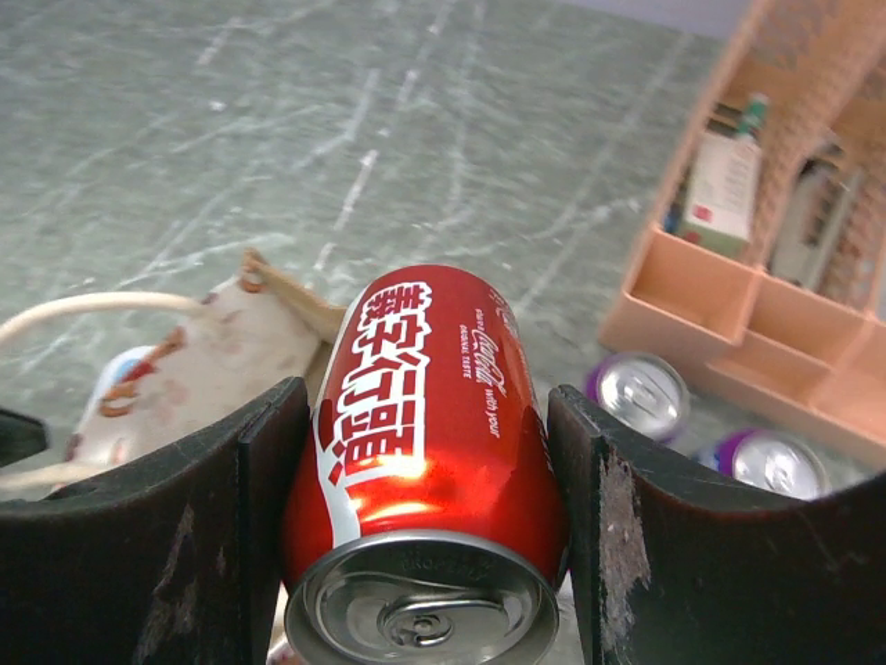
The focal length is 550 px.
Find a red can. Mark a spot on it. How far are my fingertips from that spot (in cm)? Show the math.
Where the fingertips would meet: at (442, 390), depth ≈ 14.9 cm
Red can: at (425, 525), depth ≈ 9.6 cm
Forward = object depth − fingertip depth = 9.6 − 14.9 = -5.3 cm
Right of the fingertips ≈ -0.2 cm
Down from the fingertips ≈ 1.8 cm
Total distance = √(forward² + right² + down²) = √((-5.3)² + (-0.2)² + 1.8²) = 5.6 cm
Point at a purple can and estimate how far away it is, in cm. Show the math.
Position in the image: (634, 387)
Opposite edges: (602, 363), (685, 421)
Span in the image = √((685 − 602)² + (421 − 363)²) = 101 px
Real span ≈ 5.9 cm
Depth = focal length × real span / span in the image = 550 × 5.9 / 101 = 32.1 cm
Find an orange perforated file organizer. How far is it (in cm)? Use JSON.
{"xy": [795, 353], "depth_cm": 39.8}
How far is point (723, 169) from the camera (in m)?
0.485
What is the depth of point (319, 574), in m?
0.096
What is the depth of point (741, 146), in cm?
50.0
